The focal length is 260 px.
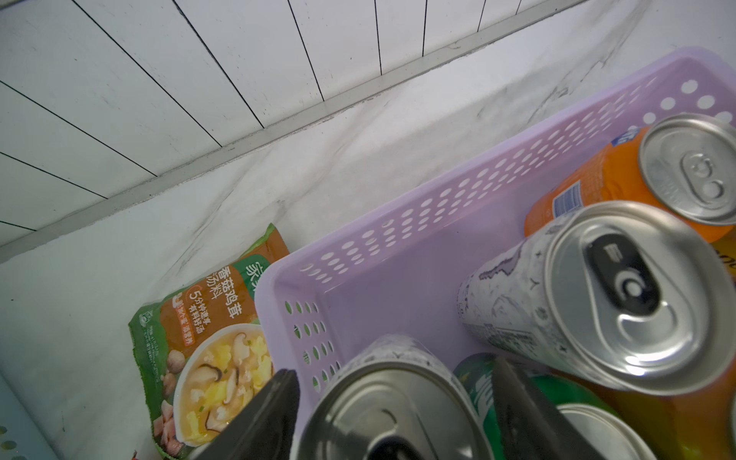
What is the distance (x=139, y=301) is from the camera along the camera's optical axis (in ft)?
0.760

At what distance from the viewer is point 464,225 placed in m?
0.224

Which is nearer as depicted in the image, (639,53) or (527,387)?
(527,387)

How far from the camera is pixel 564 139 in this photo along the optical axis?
19.4 cm

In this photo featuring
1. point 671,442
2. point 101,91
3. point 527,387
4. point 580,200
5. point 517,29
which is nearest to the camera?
point 527,387

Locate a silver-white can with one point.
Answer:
(398,414)

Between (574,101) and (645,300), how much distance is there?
253 millimetres

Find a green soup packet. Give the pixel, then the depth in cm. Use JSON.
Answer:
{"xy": [207, 338], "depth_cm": 20.4}

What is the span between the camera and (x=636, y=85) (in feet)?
0.557

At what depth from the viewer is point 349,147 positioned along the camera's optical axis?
0.853 ft

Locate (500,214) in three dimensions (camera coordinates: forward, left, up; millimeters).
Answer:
(226, -106, 13)

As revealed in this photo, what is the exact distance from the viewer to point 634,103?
20.3cm

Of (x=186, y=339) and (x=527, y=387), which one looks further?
(x=186, y=339)

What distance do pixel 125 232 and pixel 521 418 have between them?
34.5 cm

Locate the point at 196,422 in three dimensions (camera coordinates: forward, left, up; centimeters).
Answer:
(19.0, 13.5, -13.3)

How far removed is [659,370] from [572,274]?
3.3cm

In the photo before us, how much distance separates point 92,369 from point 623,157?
1.326ft

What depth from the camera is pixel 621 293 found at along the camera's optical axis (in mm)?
81

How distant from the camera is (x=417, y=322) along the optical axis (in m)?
0.205
